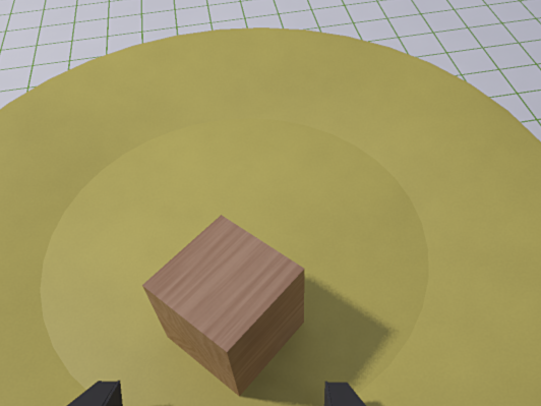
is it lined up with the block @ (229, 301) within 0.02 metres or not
nope

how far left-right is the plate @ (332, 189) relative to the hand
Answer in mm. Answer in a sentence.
The off-center distance of the plate @ (332, 189) from the gripper centerline is 40 millimetres to the right.

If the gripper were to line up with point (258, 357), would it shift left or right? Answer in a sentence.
To line up with point (258, 357), the gripper must shift right.

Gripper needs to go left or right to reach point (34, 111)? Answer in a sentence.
The side of the gripper that point (34, 111) is on is the left.

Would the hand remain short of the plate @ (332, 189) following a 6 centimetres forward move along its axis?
yep

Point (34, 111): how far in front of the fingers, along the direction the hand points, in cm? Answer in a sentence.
Depth-wise, along the approach, point (34, 111) lies in front of the fingers by 11.0 centimetres.

